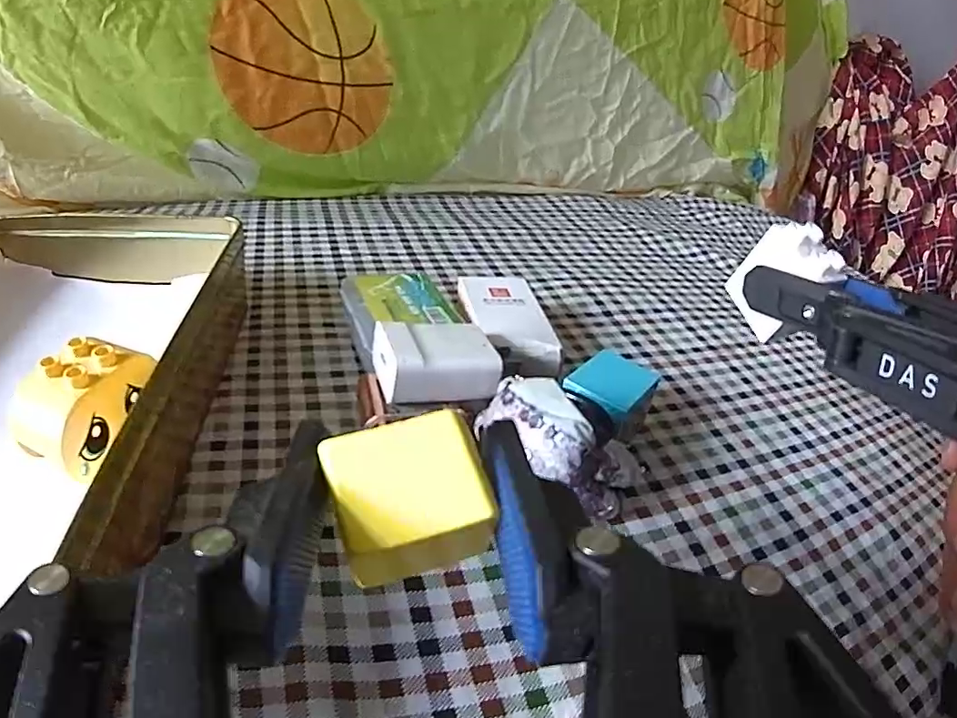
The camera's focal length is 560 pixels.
Measured across, the yellow block at column 407, row 492 comes to 29 millimetres.
Out of the tin at column 203, row 328 and the yellow block at column 407, row 492, the one further from the camera is the tin.
